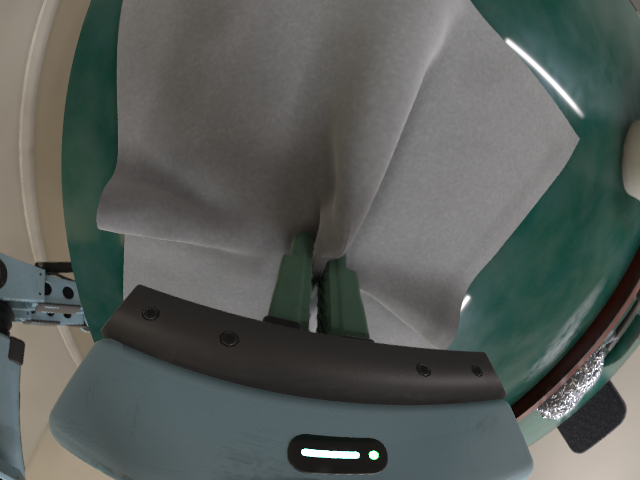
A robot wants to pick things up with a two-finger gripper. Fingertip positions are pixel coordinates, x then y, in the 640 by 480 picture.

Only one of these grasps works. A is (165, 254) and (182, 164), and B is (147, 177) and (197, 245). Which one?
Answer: A

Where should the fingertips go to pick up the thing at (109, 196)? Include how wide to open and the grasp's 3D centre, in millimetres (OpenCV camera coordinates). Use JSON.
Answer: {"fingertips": [[168, 245], [185, 182]], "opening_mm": 43, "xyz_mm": [-80, -13, 131]}

